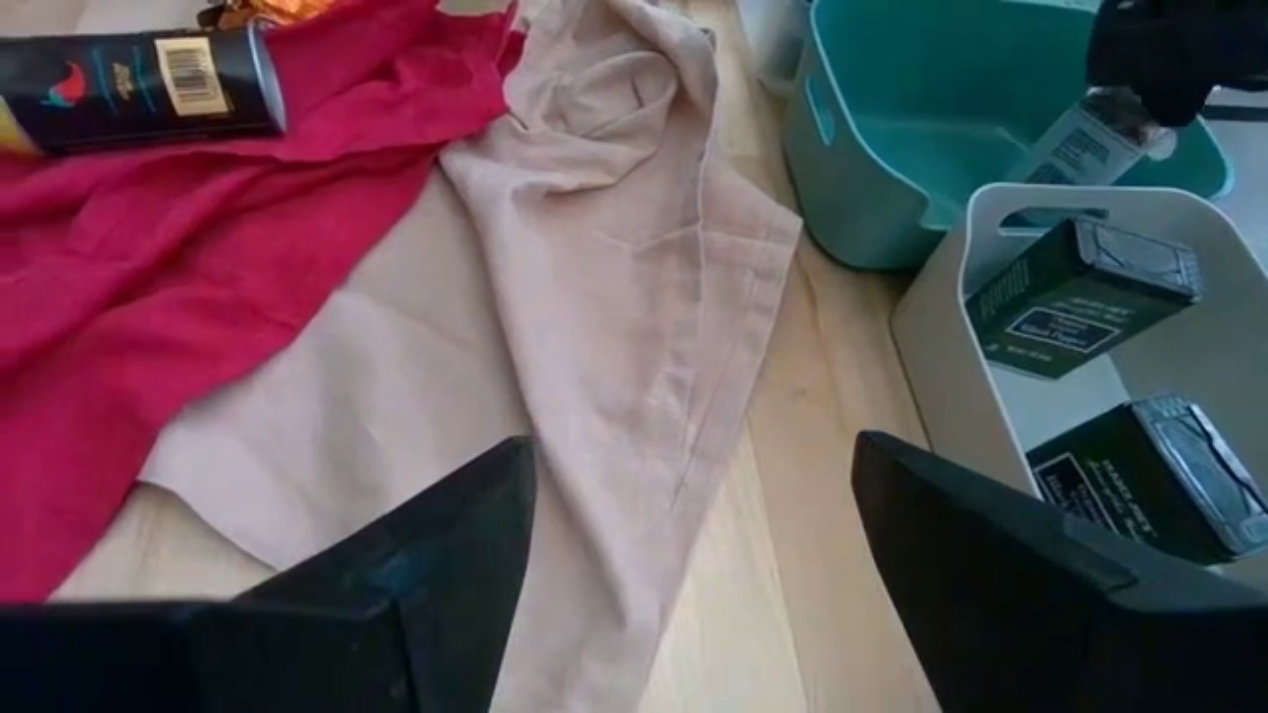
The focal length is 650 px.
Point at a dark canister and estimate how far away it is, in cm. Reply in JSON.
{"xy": [139, 90], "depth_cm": 27.0}
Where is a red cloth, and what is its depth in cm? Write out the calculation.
Position in the image: (179, 258)
Opposite edges: (95, 151), (293, 339)
Apparent size = sqrt((293 - 95)**2 + (339 - 151)**2) = 273 px
True size ~ 12.0 cm
Distance from the camera = focal length * true size / apparent size = 650 * 12.0 / 273 = 28.6 cm
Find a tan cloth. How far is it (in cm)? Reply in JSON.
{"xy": [595, 298], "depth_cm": 30.5}
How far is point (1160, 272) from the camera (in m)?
0.27
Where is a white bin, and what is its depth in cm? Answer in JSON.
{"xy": [932, 327], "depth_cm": 29.5}
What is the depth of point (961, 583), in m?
0.08
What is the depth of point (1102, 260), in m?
0.26
